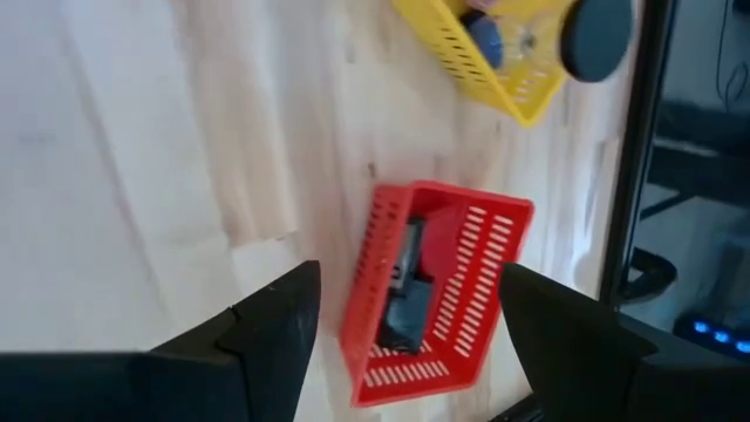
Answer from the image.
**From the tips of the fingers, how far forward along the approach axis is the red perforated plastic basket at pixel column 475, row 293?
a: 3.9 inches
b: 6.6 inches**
b: 6.6 inches

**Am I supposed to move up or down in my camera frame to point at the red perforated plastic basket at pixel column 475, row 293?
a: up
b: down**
b: down

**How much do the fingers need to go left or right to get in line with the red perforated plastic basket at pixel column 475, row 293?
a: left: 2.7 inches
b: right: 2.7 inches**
b: right: 2.7 inches

